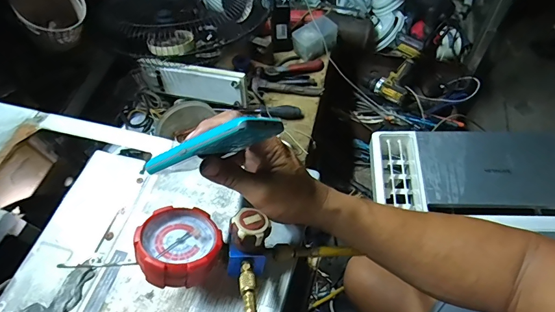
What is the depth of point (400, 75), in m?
1.26
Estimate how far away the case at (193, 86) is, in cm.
97.1
